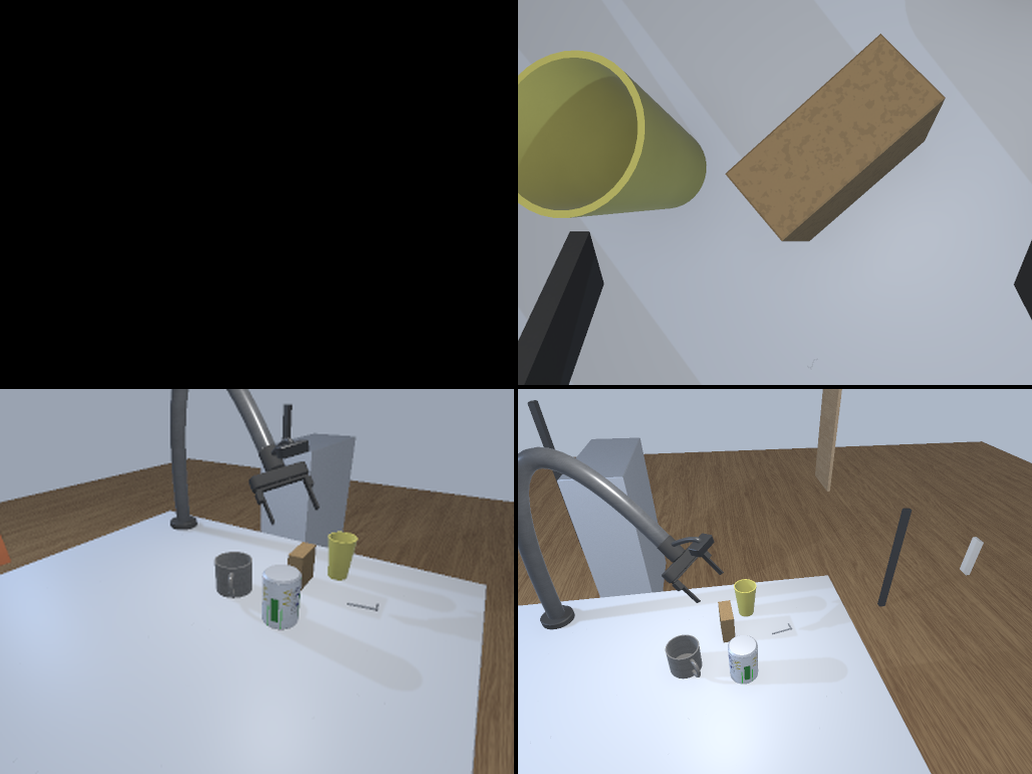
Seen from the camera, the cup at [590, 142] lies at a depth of 0.266 metres.
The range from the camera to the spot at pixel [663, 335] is 0.298 metres.
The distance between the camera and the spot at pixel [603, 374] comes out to 0.302 metres.
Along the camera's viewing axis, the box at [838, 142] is 0.200 metres out.
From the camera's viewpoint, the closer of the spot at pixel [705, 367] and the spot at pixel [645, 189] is the spot at pixel [645, 189].
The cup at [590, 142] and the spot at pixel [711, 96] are 0.077 metres apart.
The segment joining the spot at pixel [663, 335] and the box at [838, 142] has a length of 0.167 metres.
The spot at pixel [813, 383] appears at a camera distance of 0.279 metres.
